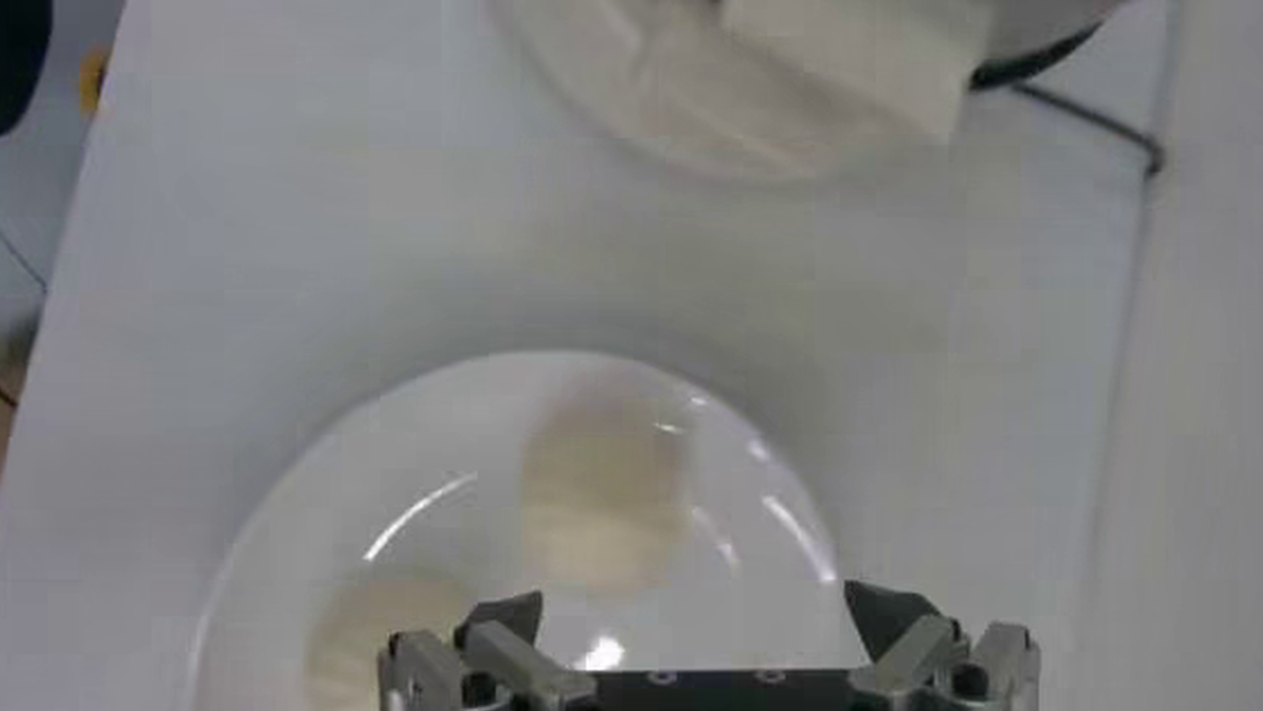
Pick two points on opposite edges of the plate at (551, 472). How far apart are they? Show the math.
True size ≈ 30.0 cm
Opposite edges: (196, 684), (786, 466)
Size in the image = √((786 - 196)² + (684 - 466)²) = 629 px
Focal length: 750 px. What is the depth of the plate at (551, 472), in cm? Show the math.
Distance = focal length · true size / size in the image = 750 · 30.0 / 629 = 35.8 cm
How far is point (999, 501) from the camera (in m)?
0.485
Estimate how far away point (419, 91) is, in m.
0.366
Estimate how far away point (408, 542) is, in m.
0.353
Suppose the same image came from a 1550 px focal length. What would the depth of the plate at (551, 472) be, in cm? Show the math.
Distance = focal length · true size / size in the image = 1550 · 30.0 / 629 = 73.9 cm
